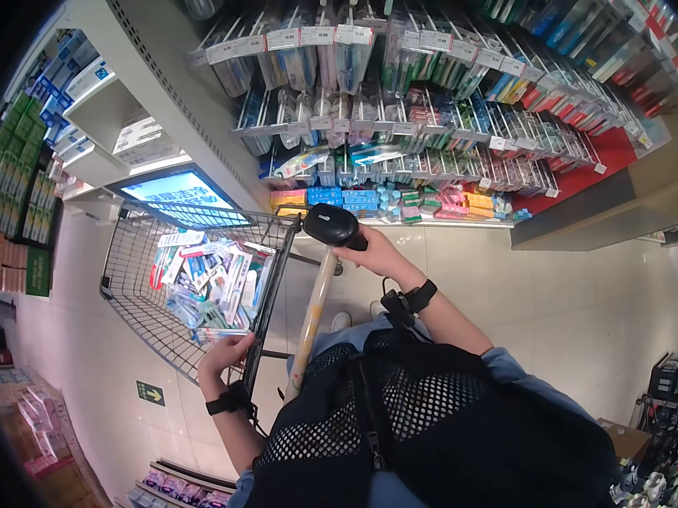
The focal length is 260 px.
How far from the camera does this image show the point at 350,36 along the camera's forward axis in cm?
33.7

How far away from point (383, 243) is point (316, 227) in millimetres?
113

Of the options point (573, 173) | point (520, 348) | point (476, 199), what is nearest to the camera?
point (573, 173)

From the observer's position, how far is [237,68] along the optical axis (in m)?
0.536

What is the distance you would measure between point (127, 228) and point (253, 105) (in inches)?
25.49

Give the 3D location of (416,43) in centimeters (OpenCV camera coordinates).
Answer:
(13.0, -39.2, 34.6)

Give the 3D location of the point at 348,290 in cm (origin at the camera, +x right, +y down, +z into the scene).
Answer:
(5.1, 19.4, 137.7)

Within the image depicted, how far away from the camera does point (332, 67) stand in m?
0.534

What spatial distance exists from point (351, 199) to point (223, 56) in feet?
3.089

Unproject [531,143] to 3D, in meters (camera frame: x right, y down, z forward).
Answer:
(0.600, -0.362, 0.601)

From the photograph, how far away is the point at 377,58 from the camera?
61.5cm

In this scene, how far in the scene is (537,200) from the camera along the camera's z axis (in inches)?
44.14

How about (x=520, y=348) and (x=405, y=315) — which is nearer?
(x=405, y=315)

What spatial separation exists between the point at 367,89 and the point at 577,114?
2.518 ft

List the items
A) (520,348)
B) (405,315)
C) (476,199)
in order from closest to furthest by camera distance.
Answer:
(405,315), (476,199), (520,348)

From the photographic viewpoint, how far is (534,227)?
1262mm

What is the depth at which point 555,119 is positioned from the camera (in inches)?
25.24

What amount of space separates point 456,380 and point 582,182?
1.191 metres

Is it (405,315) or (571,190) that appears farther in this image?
(571,190)

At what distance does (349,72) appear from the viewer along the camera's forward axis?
520mm

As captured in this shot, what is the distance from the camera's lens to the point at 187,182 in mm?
812

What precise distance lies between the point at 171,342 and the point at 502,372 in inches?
32.32
